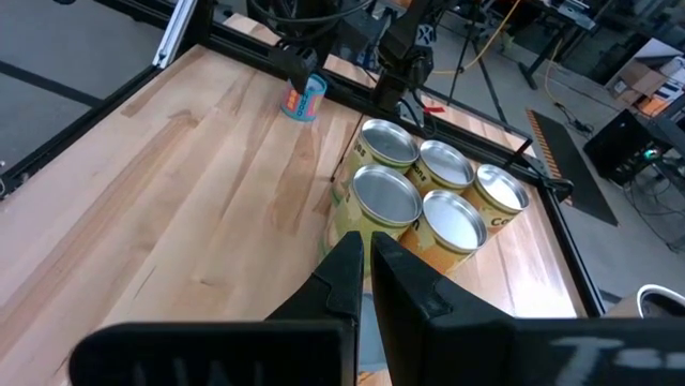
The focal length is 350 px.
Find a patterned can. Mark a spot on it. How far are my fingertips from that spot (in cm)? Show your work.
Where the fingertips would meet: pixel (374, 250), depth ≈ 10.9 cm
Patterned can: pixel (496, 194), depth ≈ 37.5 cm
Ahead = object depth - fingertip depth = 37.5 - 10.9 = 26.6 cm
Right of the fingertips ≈ 15.7 cm
Down from the fingertips ≈ -1.5 cm
Straight-line distance = √(ahead² + right² + down²) = √(26.6² + 15.7² + (-1.5)²) = 30.9 cm
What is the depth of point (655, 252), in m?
2.41
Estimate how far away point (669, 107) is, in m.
3.40
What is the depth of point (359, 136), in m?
0.36
